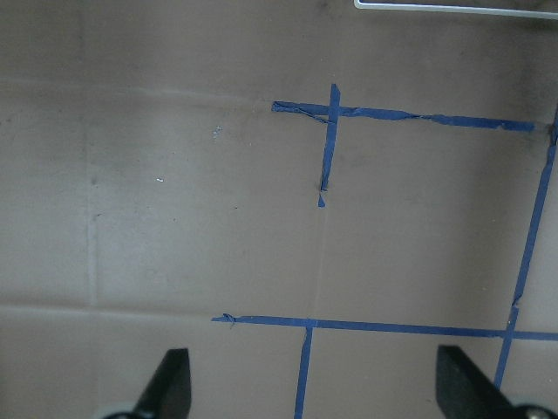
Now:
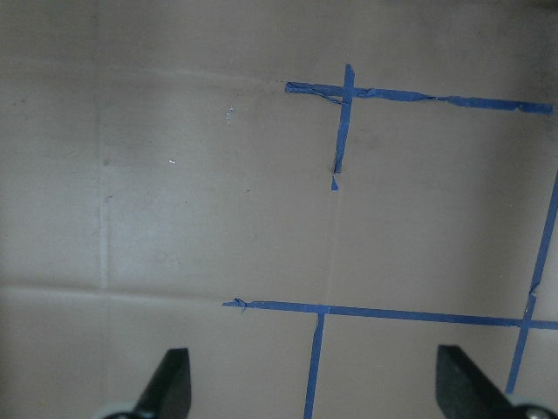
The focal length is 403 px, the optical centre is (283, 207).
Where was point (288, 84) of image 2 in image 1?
[274, 103]
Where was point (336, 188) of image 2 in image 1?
[323, 204]
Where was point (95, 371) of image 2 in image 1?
[85, 386]
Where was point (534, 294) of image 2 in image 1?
[516, 306]
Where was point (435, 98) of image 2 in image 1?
[419, 116]
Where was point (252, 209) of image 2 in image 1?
[240, 225]
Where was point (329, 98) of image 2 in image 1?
[315, 117]
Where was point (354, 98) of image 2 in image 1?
[340, 116]
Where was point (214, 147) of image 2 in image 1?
[202, 166]
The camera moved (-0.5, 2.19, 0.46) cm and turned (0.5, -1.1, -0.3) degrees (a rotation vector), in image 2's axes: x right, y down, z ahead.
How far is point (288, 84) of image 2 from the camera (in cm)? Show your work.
Match in image 1: (274, 103)
Lens distortion: small
Corrected for the turn = (274, 103) rotated by (-0.5, 1.1, 0.3) degrees = (282, 107)
Parallax in y = 107 - 84 = 23 px
Pixels from centre = 107 - 207 = -100 px
Depth = (focal length * move down - pixels from centre * move ahead) / parallax = (403 * 2.19 - (-100) * 0.46) / 23 = (882.57 - (-46)) / 23 = 928.57 / 23 = 40.4 cm
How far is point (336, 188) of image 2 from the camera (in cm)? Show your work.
Match in image 1: (323, 204)
Lens distortion: small
Corrected for the turn = (323, 204) rotated by (-0.5, 1.1, 0.3) degrees = (331, 208)
Parallax in y = 208 - 188 = 20 px
Pixels from centre = 208 - 207 = 1 px
Depth = (focal length * move down - pixels from centre * move ahead) / parallax = (403 * 2.19 - 1 * 0.46) / 20 = (882.57 - 0.46) / 20 = 882.11 / 20 = 44.1 cm
